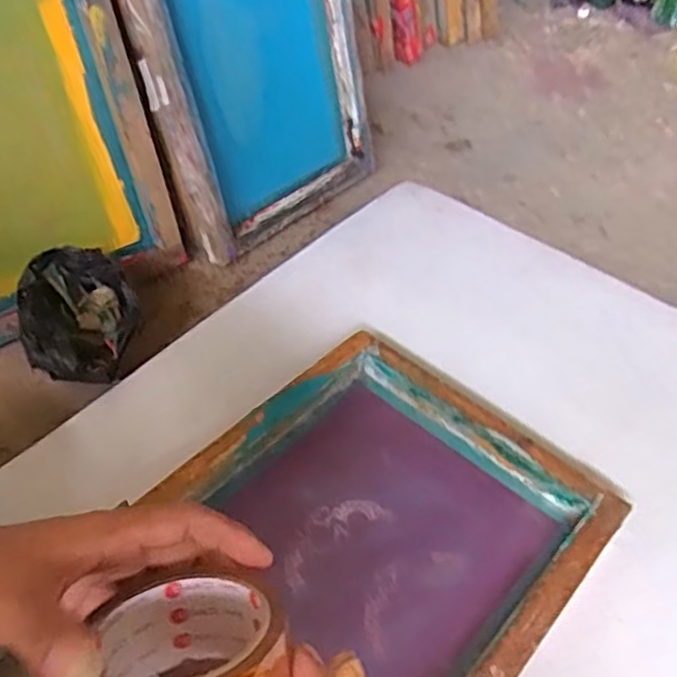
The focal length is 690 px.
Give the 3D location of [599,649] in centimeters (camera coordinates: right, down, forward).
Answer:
(23.8, 28.4, 62.6)

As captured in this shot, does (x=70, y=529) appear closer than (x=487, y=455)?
Yes

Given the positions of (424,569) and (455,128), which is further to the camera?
(455,128)

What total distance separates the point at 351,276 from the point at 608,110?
69.0 cm

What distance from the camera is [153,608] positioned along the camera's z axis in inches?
13.24

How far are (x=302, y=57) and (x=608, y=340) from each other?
61.3cm

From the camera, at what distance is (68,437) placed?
783mm

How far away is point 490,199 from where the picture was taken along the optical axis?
1.164m

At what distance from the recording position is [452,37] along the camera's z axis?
144.9 centimetres

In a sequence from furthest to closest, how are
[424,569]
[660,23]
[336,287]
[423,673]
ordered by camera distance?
[660,23] > [336,287] > [424,569] > [423,673]

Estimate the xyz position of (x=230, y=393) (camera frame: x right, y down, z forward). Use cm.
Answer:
(-12.8, 6.6, 81.6)

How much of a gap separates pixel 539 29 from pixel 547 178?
1.786 ft

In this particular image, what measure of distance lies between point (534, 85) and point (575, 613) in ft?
3.492

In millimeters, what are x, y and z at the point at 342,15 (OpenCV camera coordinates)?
(6, -473, 1036)

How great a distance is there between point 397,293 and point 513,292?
157 millimetres

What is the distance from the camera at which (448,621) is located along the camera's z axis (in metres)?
0.635

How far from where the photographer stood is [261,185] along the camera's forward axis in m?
1.049

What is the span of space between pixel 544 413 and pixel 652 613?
0.242 m

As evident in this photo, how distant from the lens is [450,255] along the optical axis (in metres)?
0.967

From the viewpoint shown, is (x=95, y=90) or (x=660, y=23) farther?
(x=660, y=23)

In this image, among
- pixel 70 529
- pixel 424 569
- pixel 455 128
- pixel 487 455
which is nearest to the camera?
pixel 70 529

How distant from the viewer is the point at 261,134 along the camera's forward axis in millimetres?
1040

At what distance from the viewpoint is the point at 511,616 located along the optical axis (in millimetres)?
602
